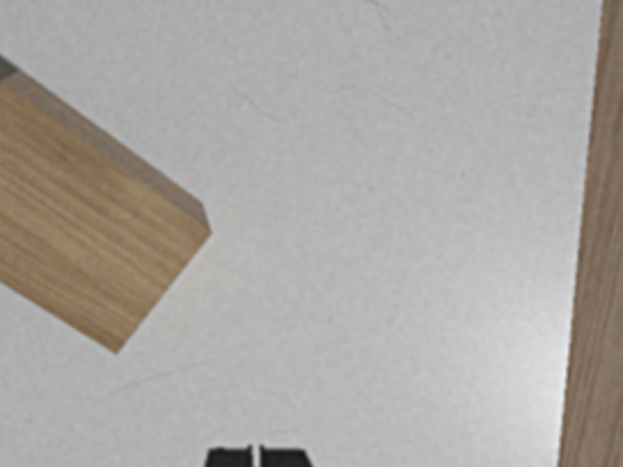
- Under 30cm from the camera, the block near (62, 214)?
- Yep.
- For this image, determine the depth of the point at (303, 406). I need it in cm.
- Roughly 22.8cm.
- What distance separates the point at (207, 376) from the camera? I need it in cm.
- Roughly 21.7cm.
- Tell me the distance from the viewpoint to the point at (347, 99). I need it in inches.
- Roughly 7.9in.
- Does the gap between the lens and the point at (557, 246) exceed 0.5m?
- Nope.
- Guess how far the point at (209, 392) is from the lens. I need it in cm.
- Roughly 21.9cm.
